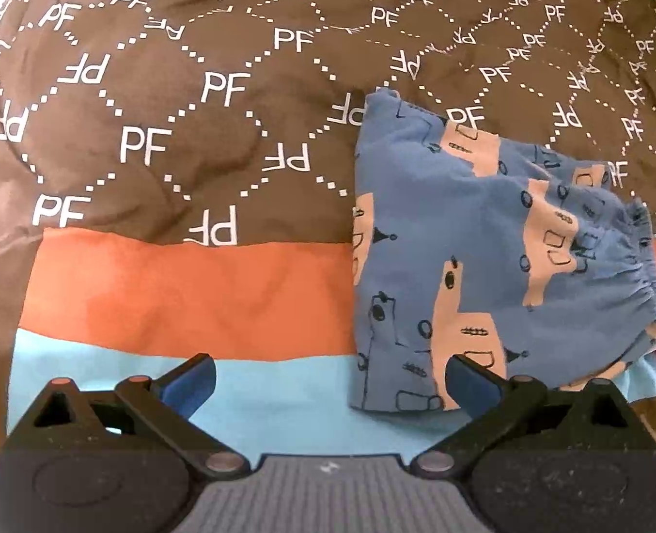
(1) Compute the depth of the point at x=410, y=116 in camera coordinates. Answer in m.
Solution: 0.211 meters
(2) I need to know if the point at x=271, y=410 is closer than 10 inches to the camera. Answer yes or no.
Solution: yes
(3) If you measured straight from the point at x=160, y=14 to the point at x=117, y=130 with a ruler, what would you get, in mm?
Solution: 117 millimeters
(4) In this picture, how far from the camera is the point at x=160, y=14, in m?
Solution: 0.210 meters
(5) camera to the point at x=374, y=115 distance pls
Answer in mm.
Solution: 223 millimeters
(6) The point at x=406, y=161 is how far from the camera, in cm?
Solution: 19.6 centimeters
